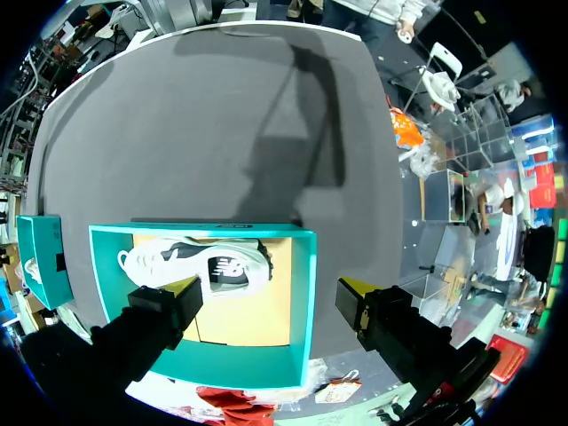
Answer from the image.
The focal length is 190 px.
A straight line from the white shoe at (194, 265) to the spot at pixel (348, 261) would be 12.0 inches long.
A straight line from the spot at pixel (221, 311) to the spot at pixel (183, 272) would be 6.0 inches long.
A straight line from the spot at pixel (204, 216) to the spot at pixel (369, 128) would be 16.8 inches long.
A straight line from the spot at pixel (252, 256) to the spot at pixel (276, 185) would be 6.0 inches long.
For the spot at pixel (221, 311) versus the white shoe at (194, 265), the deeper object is the spot at pixel (221, 311).
